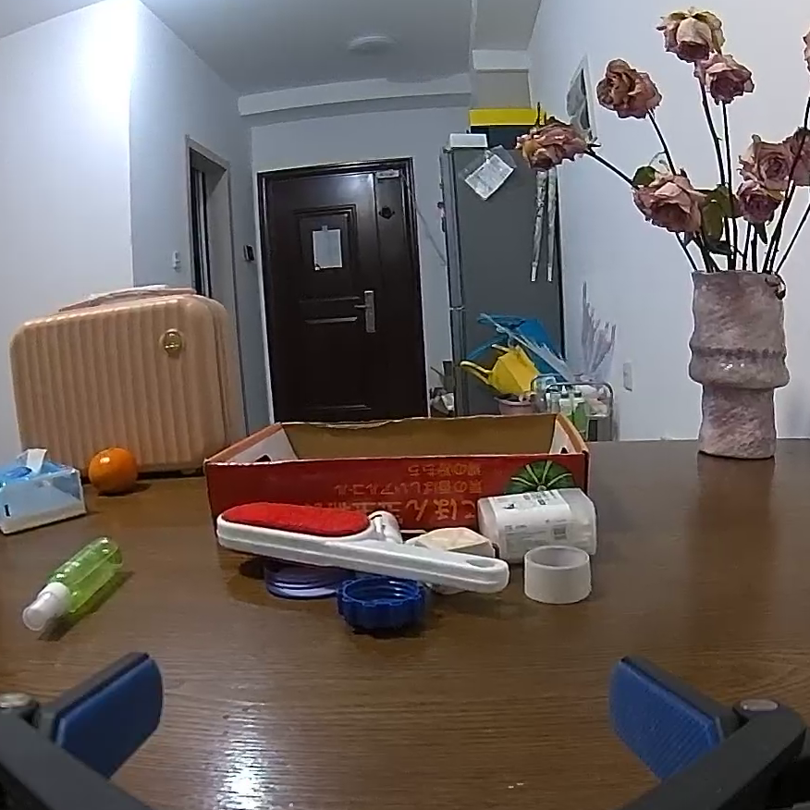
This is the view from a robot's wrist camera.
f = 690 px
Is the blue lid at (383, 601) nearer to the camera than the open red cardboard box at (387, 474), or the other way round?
blue lid

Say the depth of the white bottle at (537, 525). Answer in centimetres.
48.6

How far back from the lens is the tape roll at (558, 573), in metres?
0.425

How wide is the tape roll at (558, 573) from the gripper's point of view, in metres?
0.044

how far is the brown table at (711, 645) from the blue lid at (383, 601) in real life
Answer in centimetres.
19.7

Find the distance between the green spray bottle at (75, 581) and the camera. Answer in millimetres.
450

